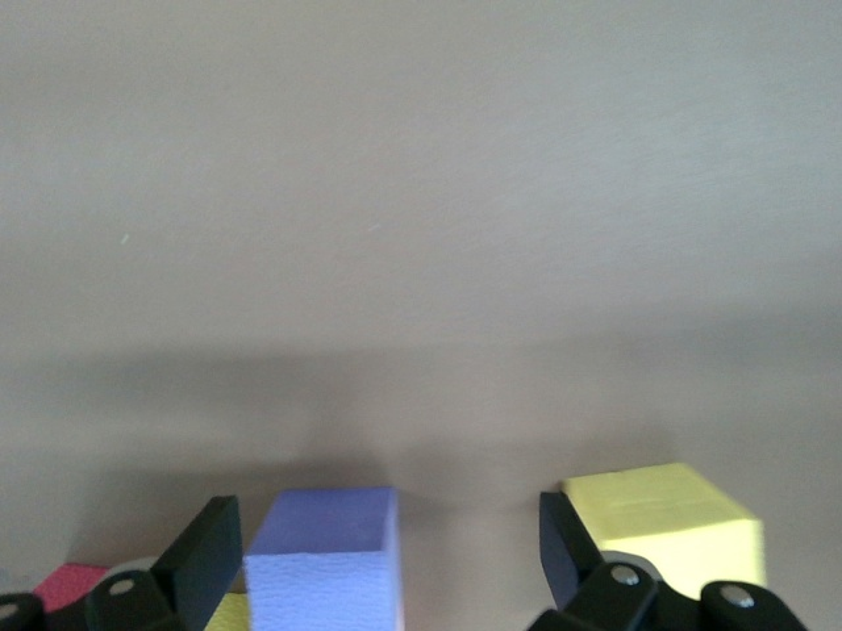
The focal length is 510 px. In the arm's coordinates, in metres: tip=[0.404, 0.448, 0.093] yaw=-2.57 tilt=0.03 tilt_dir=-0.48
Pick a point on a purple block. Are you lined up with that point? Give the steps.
Purple block: pixel (326, 560)
Going straight down, the gripper lands at: (403, 418)
Error right in the image ≈ -0.027 m
Error up in the image ≈ -0.036 m
Image right, in the arm's axes = (cos(yaw), sin(yaw)) = (cos(-2.57), sin(-2.57)) = (-0.841, -0.541)
Image up, in the arm's axes = (-sin(yaw), cos(yaw)) = (0.541, -0.841)
Move = error right * image right + error up * image up = -0.027 * (-0.841, -0.541) + (-0.036) * (0.541, -0.841) = (0.003, 0.045) m
Target = tip + move = (0.404, 0.448) + (0.003, 0.045) = (0.407, 0.493) m
Length of the move = sqrt(0.003^2 + 0.045^2) = 0.045 m
Lined up (within 0.02 m)? 0.045 >= 0.02, so no
